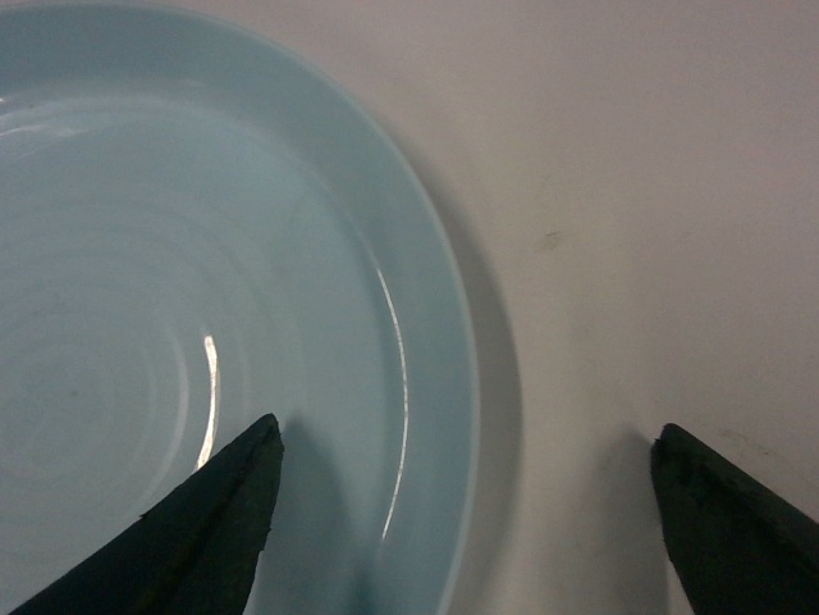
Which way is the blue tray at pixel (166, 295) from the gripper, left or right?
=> left
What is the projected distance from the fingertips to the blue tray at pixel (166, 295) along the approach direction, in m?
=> approx. 0.025 metres
